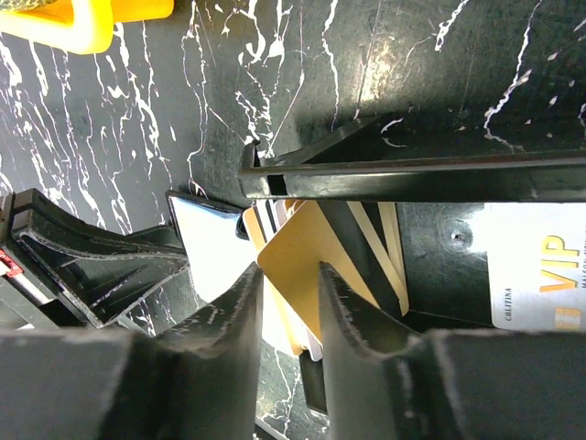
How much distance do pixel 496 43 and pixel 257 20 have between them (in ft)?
0.360

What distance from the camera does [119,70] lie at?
253 millimetres

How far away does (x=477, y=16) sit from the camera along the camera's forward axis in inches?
5.07

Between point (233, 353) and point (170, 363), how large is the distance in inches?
1.09

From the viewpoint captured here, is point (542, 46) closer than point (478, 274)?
Yes

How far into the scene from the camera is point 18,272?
0.209m

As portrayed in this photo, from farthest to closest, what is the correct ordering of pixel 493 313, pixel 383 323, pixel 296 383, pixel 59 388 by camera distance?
pixel 296 383, pixel 493 313, pixel 383 323, pixel 59 388

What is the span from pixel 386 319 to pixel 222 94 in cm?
17.2

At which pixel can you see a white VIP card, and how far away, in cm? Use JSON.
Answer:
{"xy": [540, 275], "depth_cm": 14.7}

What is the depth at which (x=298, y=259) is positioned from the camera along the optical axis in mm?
133

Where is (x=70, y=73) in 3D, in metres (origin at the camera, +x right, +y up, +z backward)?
(-0.185, 0.122, -0.289)

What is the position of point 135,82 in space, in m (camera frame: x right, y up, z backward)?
(-0.113, 0.099, -0.249)

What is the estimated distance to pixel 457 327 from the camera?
0.586 feet

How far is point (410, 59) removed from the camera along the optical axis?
0.147 metres

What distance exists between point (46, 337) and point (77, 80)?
322 millimetres

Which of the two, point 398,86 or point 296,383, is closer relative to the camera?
point 398,86

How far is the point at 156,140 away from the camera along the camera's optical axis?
26.5cm

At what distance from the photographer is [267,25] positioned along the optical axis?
6.90 inches

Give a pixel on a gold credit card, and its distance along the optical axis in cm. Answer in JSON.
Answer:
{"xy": [302, 252], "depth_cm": 13.4}
